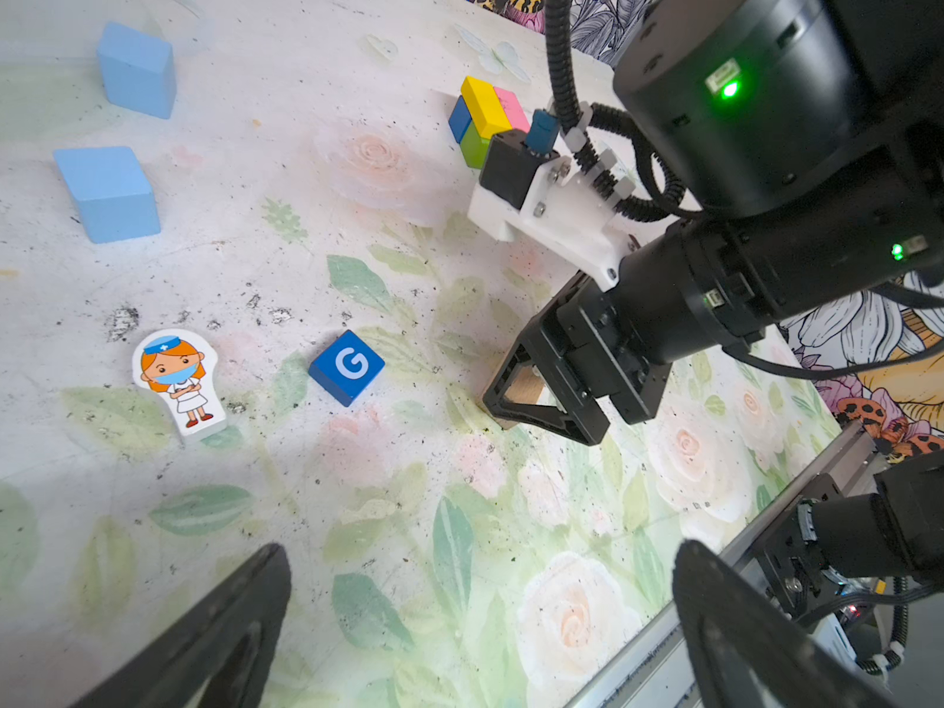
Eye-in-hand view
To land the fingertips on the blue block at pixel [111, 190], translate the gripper 17.7cm left, 6.2cm up and 14.2cm forward.
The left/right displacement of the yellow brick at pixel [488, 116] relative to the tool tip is 0.9cm right.
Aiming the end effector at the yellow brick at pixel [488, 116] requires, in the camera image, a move up.
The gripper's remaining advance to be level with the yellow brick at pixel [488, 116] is 35.2cm.
